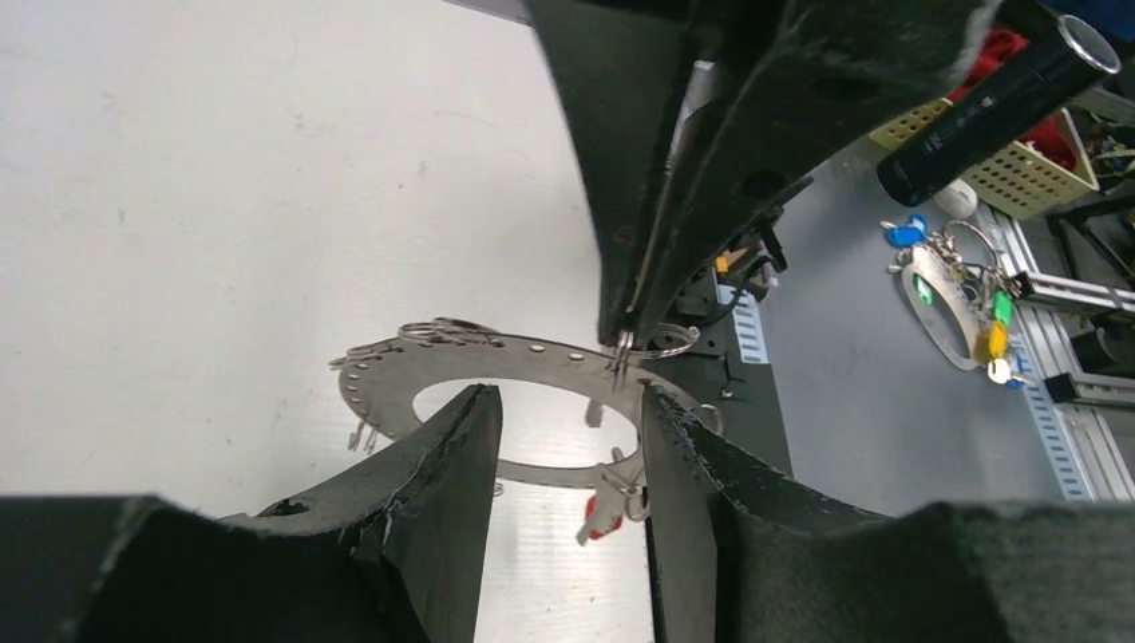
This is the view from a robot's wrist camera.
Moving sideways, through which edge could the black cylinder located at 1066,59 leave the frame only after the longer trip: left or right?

left

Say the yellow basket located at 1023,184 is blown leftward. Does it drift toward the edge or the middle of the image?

the middle

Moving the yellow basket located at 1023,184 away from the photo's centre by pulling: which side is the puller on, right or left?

right

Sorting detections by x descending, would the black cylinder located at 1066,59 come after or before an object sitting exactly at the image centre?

before

